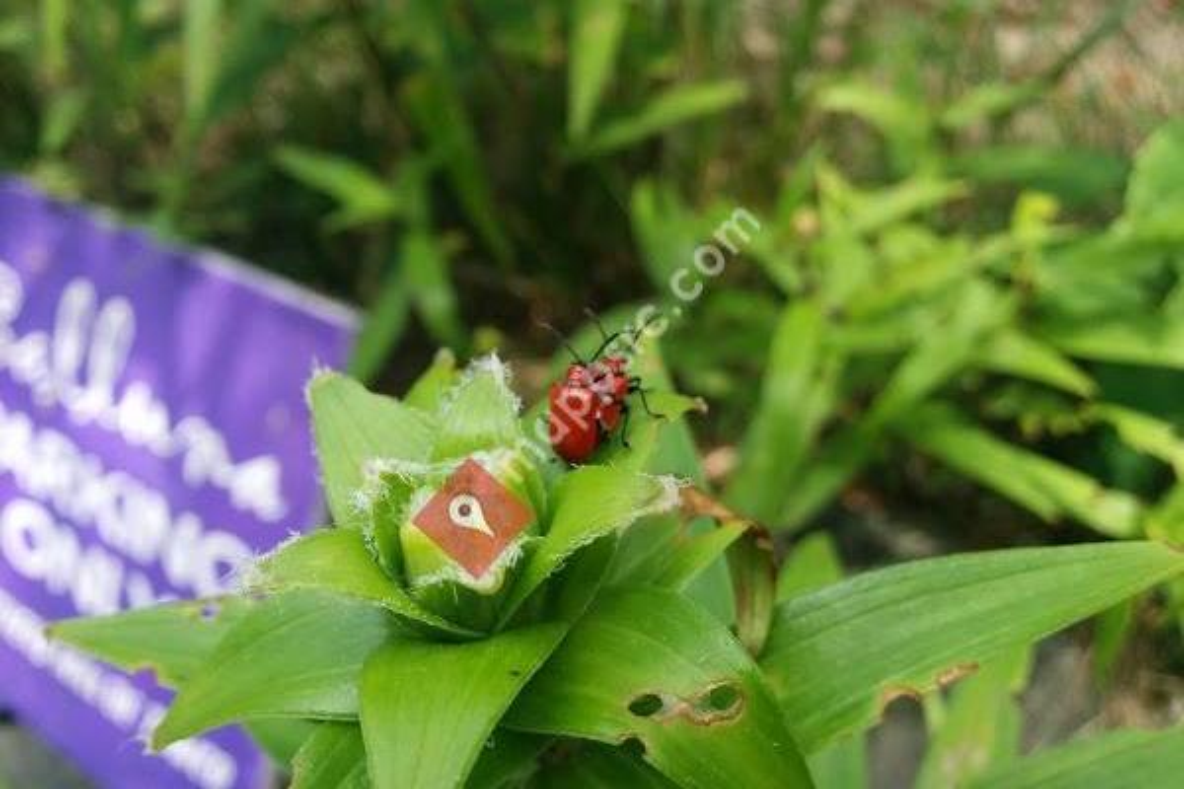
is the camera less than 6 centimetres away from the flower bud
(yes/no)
No
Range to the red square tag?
13.3 centimetres
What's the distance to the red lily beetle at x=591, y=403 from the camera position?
13.9 centimetres
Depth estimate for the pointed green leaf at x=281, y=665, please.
14.0 centimetres
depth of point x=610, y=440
14.4 centimetres
